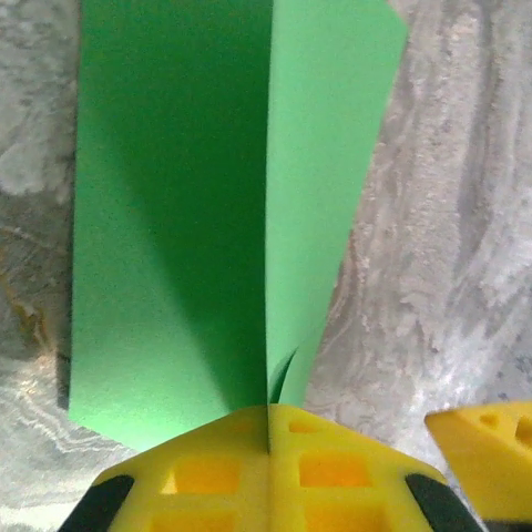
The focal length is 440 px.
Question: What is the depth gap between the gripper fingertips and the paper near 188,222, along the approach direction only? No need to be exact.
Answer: 2 cm

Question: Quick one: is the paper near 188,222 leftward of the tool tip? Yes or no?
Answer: Yes

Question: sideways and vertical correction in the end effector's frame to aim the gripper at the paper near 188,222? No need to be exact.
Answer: Left: 2 cm, up: 4 cm

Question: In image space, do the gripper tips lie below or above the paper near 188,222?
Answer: Below

